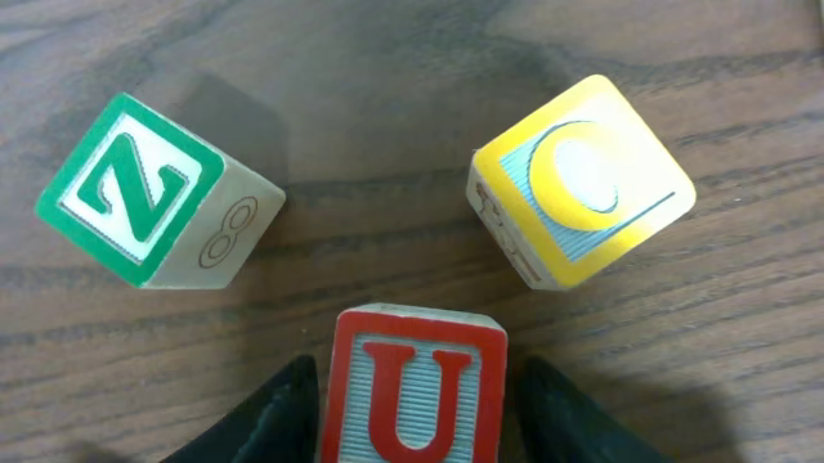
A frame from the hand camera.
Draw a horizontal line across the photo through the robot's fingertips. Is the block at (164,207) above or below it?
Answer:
above
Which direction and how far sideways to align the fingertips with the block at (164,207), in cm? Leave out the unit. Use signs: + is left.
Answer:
4.7
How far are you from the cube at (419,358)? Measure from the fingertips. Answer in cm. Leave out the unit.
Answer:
2.0
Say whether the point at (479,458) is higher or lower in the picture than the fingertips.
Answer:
lower
